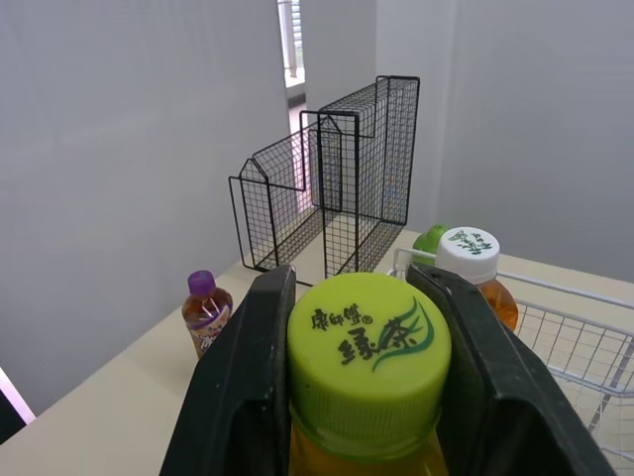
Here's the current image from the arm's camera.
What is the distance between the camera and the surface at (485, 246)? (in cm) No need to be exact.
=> About 20 cm from the camera.
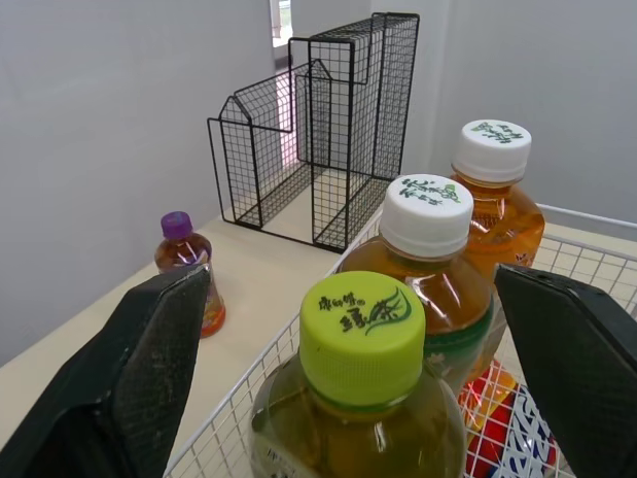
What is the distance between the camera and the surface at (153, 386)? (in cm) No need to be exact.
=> About 7 cm from the camera.
